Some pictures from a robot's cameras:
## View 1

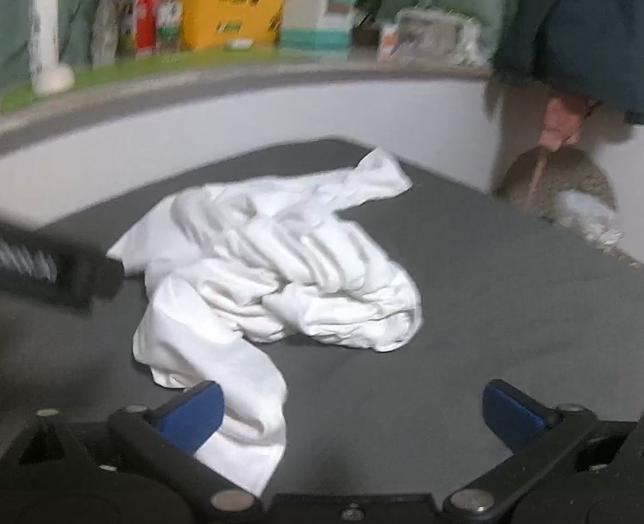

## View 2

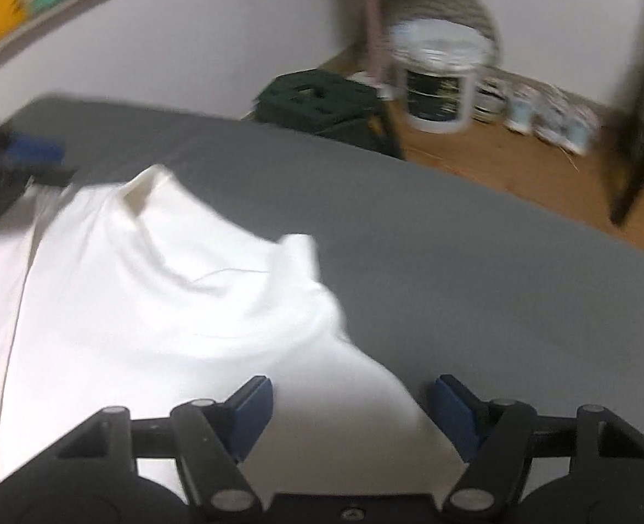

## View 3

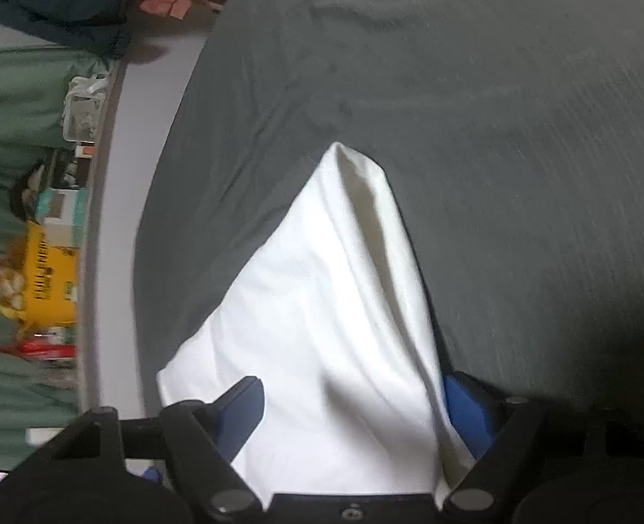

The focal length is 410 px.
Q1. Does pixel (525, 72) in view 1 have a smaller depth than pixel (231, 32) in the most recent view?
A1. nope

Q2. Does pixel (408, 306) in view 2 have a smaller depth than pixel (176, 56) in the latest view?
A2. yep

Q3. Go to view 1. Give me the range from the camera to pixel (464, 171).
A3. around 1386 mm

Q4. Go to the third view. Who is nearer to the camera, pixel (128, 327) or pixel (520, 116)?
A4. pixel (520, 116)

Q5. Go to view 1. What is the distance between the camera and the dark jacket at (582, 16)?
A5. around 850 mm

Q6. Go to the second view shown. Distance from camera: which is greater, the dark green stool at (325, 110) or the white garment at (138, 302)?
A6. the dark green stool

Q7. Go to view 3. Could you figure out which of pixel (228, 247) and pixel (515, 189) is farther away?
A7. pixel (228, 247)

